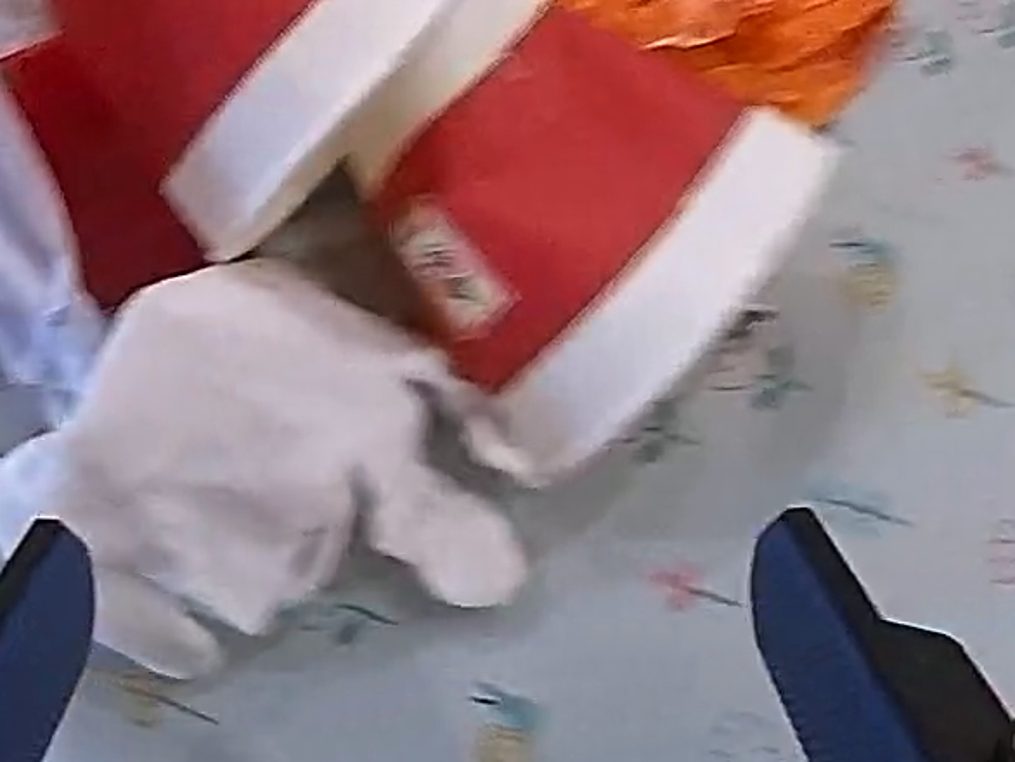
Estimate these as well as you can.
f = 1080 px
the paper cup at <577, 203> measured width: 7.9 cm.
